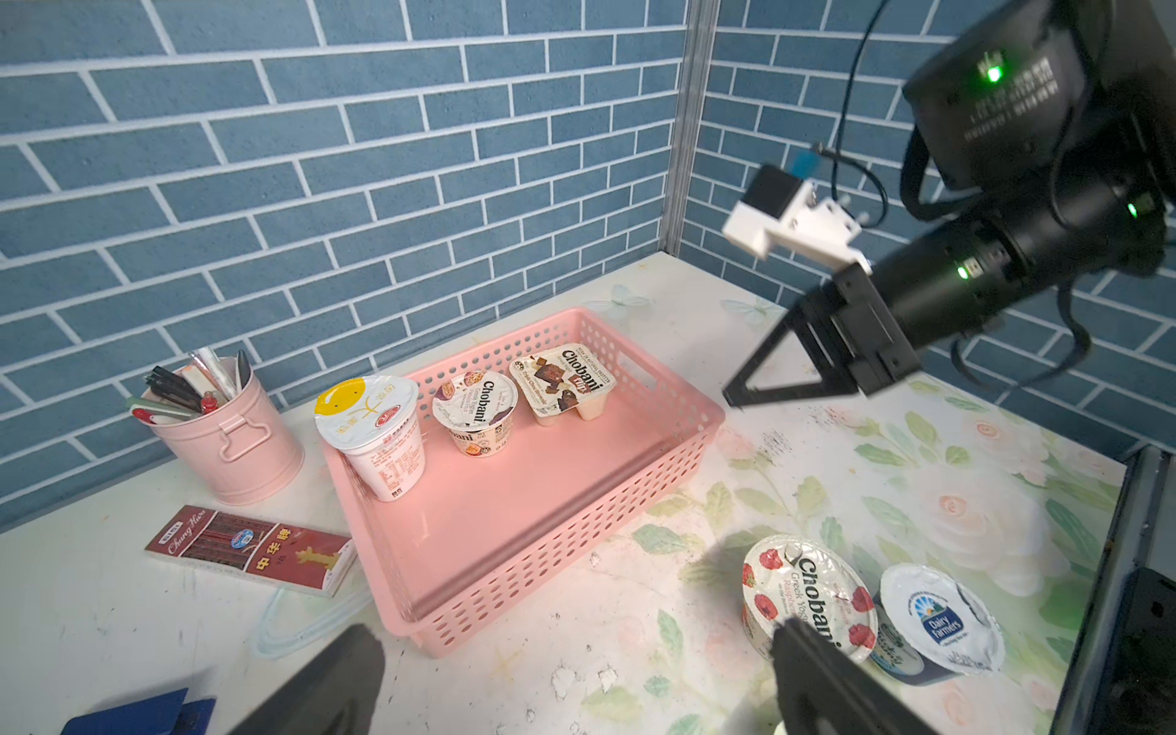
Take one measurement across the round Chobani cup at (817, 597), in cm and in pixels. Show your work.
Real size ≈ 9.7 cm
Opposite edges: (743, 595), (872, 600)
Size in the image = sqrt((872 - 743)^2 + (600 - 595)^2) = 129 px
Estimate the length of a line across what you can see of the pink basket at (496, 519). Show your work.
Real size ≈ 32.9 cm
Opposite edges: (362, 563), (647, 354)
Size in the image = sqrt((647 - 362)^2 + (563 - 354)^2) = 353 px
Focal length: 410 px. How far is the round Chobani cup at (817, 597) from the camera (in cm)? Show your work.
Distance from the camera = focal length * real size / size in the image = 410 * 9.7 / 129 = 30.8 cm
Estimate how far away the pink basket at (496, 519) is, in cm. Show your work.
Distance from the camera = focal length * real size / size in the image = 410 * 32.9 / 353 = 38.2 cm
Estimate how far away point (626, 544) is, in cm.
40.0
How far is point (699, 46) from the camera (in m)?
0.67
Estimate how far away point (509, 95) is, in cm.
54.3
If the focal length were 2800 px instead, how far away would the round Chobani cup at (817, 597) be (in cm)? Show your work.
Distance from the camera = focal length * real size / size in the image = 2800 * 9.7 / 129 = 210.5 cm
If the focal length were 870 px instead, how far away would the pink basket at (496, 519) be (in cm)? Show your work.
Distance from the camera = focal length * real size / size in the image = 870 * 32.9 / 353 = 81.1 cm
